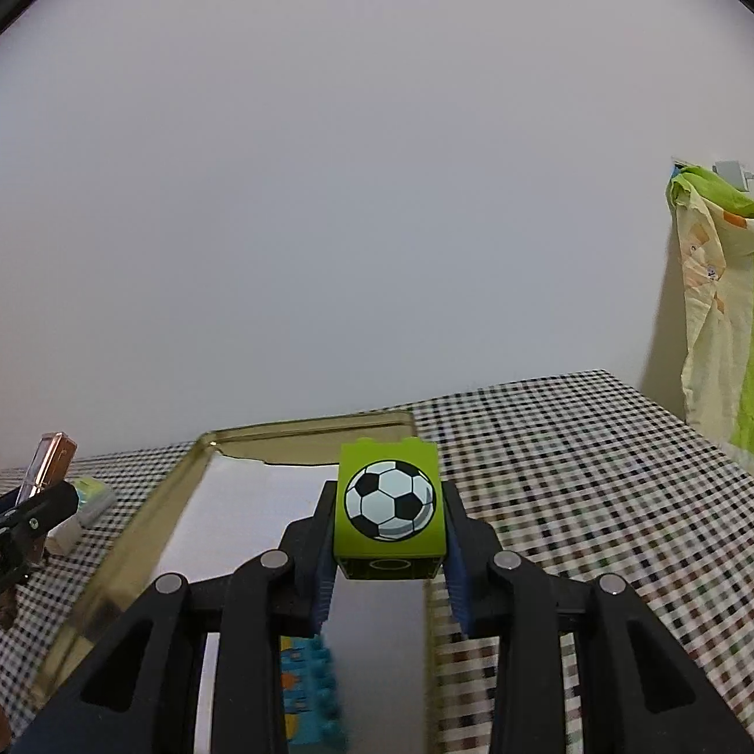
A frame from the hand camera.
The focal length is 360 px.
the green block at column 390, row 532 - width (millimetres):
32
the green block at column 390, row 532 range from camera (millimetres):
96
